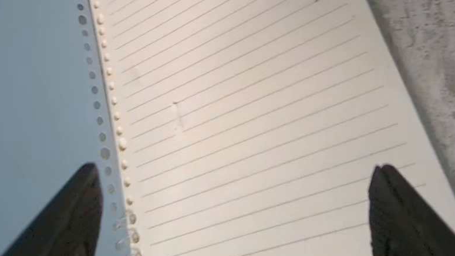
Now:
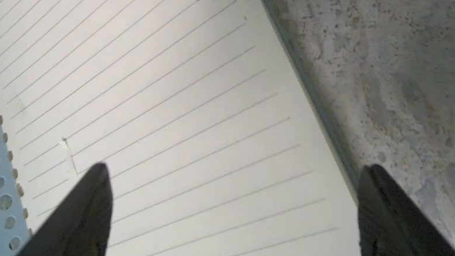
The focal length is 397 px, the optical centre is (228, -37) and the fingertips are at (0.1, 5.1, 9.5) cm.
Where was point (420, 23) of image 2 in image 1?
out of view
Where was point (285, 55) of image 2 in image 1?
[384, 43]
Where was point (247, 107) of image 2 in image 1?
[349, 78]
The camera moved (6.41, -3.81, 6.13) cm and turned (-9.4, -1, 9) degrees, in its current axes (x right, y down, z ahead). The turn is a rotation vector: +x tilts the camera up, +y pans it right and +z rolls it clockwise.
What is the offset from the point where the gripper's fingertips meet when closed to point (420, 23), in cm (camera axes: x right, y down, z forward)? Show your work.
Same point in image 1: out of view, so can't triangulate
Depth: about 11.5 cm
Right of the camera = (x - centre x) * depth / focal length = (420 - 228) * 11.5 / 397 = 5.6 cm
Down from the camera = (y - centre y) * depth / focal length = (23 - (-37)) * 11.5 / 397 = 1.7 cm
From the fingertips = (right, down, depth) - fingertips = (5.6, 1.7, 11.5) - (0.1, 5.1, 9.5) = (5.5, -3.4, 2.0) cm
Between the fingers? no
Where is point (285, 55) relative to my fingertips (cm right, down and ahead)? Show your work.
Same point in image 1: (384, 43)
Lens distortion: small
Corrected for the turn = (384, 43) rotated by (9.4, 1, -9) degrees = (395, -48)
Parallax in x = 395 - 285 = 110 px
Pixels from centre = 395 - 228 = 167 px
Depth = (focal length * move right - pixels from centre * move ahead) / parallax = (397 * 6.41 - 167 * 6.13) / 110 = (2544.77 - 1023.71) / 110 = 1521.06 / 110 = 13.8 cm
Right of the camera: about 2.0 cm
Down from the camera: about 3.0 cm
From the fingertips = (right, down, depth) - fingertips = (2.0, 3.0, 13.8) - (0.1, 5.1, 9.5) = (1.9, -2.1, 4.3) cm
Between the fingers? no
